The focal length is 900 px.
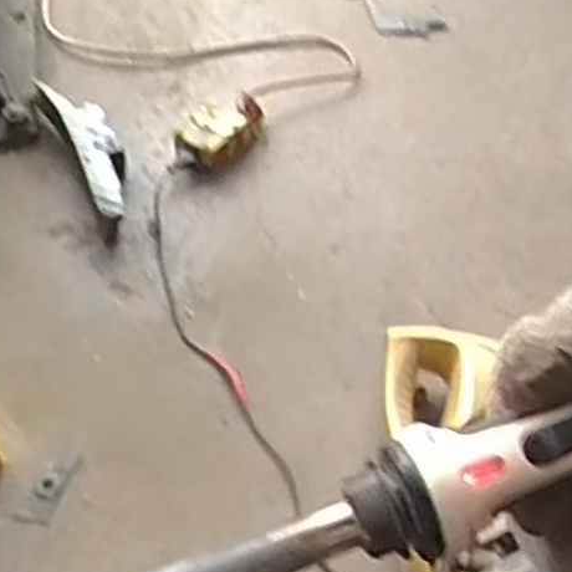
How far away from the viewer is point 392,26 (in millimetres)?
1421

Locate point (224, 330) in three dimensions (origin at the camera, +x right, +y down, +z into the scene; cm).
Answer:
(-6.9, 4.9, 101.3)

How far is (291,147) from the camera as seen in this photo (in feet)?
3.978

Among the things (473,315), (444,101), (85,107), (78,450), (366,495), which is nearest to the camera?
(366,495)

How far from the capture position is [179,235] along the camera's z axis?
3.609ft

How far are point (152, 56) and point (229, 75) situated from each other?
12.3 centimetres

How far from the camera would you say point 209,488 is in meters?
0.885

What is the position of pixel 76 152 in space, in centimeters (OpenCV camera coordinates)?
(-26.7, -17.0, 114.5)

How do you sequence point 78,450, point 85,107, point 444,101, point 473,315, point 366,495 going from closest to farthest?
1. point 366,495
2. point 78,450
3. point 473,315
4. point 85,107
5. point 444,101

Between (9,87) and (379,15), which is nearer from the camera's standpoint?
(9,87)

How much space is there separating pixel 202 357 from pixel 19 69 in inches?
22.56

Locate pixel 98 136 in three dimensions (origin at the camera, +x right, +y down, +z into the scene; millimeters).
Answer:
(-237, -190, 1141)

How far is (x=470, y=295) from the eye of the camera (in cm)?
104.9

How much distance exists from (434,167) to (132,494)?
1.994 feet

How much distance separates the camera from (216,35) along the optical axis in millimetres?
1399

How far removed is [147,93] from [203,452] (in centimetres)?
58.7

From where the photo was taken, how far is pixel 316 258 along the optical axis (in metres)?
1.100

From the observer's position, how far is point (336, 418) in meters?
0.948

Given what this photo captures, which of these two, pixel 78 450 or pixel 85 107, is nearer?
pixel 78 450

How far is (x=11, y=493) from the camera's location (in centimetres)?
87.2

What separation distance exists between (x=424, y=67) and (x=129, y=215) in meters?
0.536

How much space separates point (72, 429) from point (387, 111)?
642 mm
